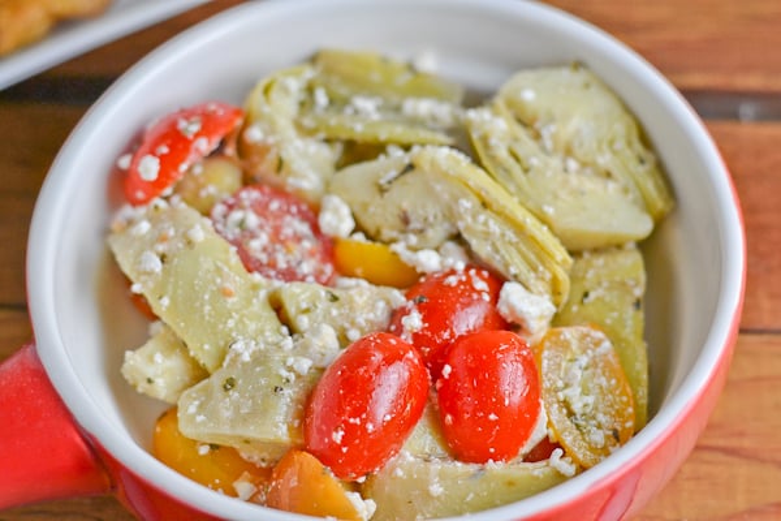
Depth reading at the artichoke heart near <452, 214>, in centimeters? Format: JSON -> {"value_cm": 34.0}
What is the real-world size of the artichoke heart near <452, 214> at its longest, in centimeters? Format: JSON -> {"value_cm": 4.7}
Camera distance of the feta crumb near <526, 310>, in centimeters? Format: JSON -> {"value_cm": 32.4}
How long is the yellow cherry tomato near <585, 392> please, in centimeters? Format: JSON -> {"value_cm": 2.4}
